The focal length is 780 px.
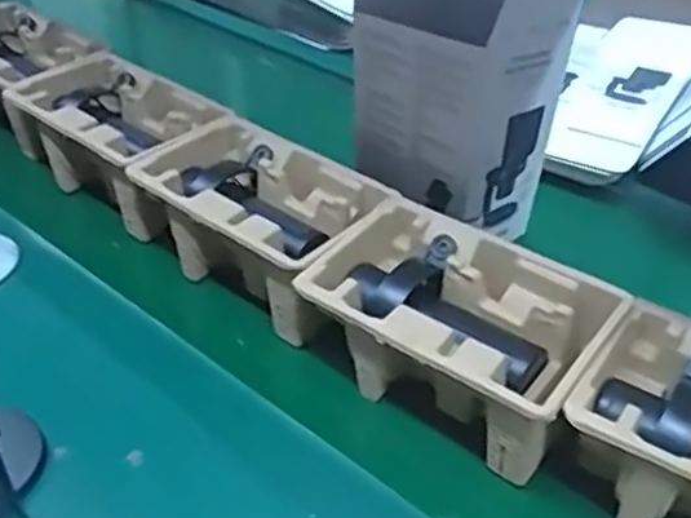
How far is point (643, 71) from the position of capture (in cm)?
111.7

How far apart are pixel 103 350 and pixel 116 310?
0.043m

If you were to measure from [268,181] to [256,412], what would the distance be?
0.239 m

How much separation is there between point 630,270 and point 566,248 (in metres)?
0.079

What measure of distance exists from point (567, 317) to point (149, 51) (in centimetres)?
120.4

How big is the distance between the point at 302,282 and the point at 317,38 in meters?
0.926

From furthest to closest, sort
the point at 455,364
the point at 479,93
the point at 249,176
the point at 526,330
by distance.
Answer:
the point at 249,176 → the point at 479,93 → the point at 526,330 → the point at 455,364

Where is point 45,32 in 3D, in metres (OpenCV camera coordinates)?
(-0.386, -0.292, 1.017)

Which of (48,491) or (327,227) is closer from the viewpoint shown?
(48,491)

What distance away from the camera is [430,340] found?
0.572 meters

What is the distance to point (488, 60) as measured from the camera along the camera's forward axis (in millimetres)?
679

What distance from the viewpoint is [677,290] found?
908 millimetres

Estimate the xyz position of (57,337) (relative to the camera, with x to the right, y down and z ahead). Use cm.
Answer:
(-25.8, 7.1, 70.7)

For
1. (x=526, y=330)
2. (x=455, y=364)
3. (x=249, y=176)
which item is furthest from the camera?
(x=249, y=176)

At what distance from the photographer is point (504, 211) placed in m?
0.808

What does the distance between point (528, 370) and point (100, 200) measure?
1.798 ft

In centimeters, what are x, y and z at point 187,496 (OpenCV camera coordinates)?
(-11.6, 17.6, 58.1)

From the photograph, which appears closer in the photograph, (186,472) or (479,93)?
(186,472)

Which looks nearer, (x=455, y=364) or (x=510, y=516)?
(x=455, y=364)

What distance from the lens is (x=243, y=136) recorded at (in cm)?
80.5

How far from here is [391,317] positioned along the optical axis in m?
0.591

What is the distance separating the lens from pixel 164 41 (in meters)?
1.543

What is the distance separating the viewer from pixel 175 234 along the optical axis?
75.3 centimetres
